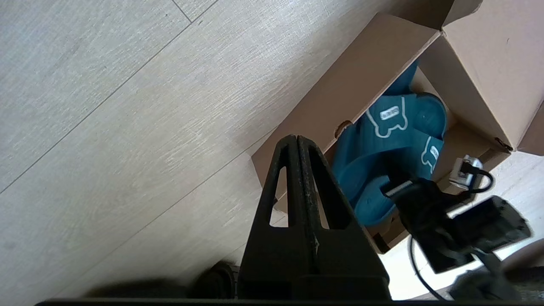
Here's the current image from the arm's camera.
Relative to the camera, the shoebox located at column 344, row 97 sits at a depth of 13.9 inches.
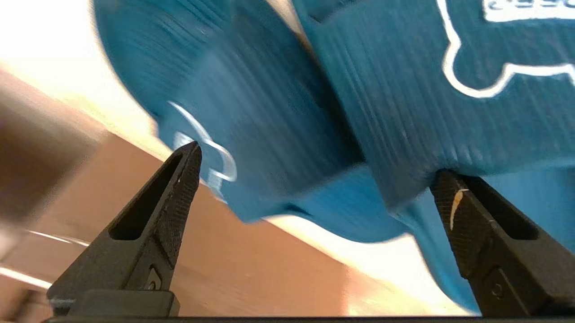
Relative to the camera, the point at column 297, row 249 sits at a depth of 13.8 inches.
